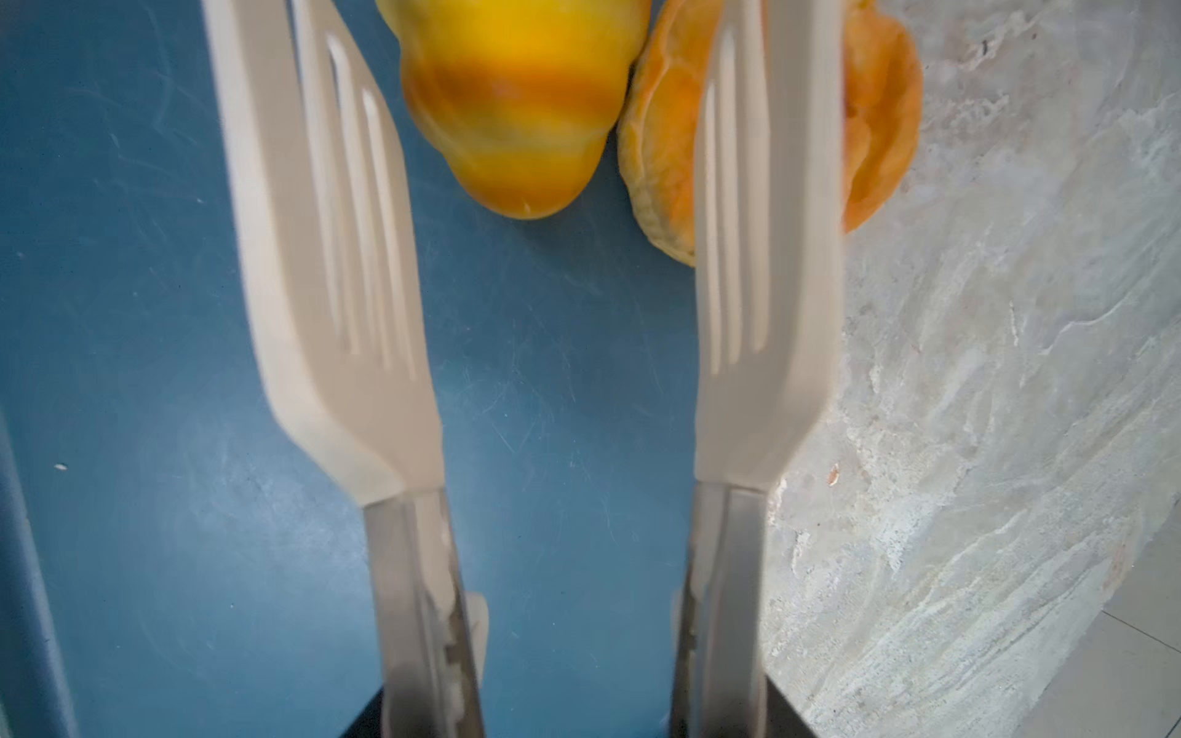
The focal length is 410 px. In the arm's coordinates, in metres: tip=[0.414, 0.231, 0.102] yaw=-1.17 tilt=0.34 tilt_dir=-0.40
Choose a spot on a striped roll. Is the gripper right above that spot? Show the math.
Striped roll: pixel (517, 108)
Spot straight below the gripper: (516, 487)
Offset right in the picture ≈ -0.002 m
Offset up in the picture ≈ 0.111 m
Picture right, in the arm's axes = (cos(yaw), sin(yaw)) = (cos(-1.17), sin(-1.17)) = (0.390, -0.921)
Picture up, in the arm's axes = (-sin(yaw), cos(yaw)) = (0.921, 0.390)
Move = offset right · picture right + offset up · picture up = -0.002 · (0.390, -0.921) + 0.111 · (0.921, 0.390) = (0.101, 0.045) m
Goal = tip + move = (0.414, 0.231) + (0.101, 0.045) = (0.515, 0.276) m
Length of the move = √(0.101² + 0.045²) = 0.111 m
Lined up (within 0.02 m)? 0.111 ≥ 0.02, so no
